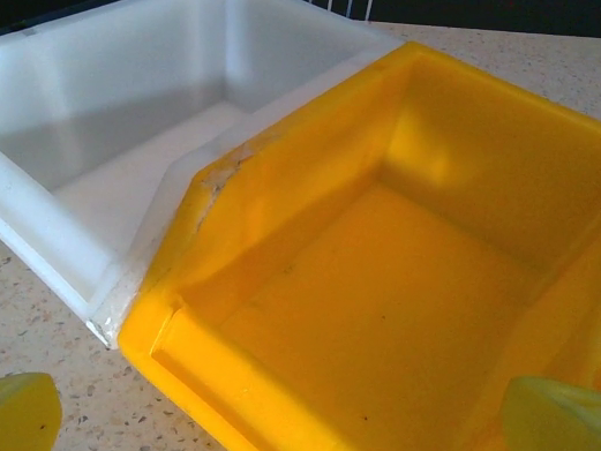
**Question:** depth from camera for the white bin at <83, 107>
Use metres.
**Answer:** 0.226 metres.

**Question:** lateral offset of the yellow bin at <422, 241> from the gripper fingers, in metres?
**Answer:** 0.073 metres right.

**Question:** How big is the sideways gap from the hand to the white bin at <83, 107>, and which way, in metres?
**Answer:** 0.099 metres left.

**Question:** Compute the distance along the gripper's forward axis from the finger tips to the yellow bin at <422, 241>. Use metres.
**Answer:** 0.137 metres.

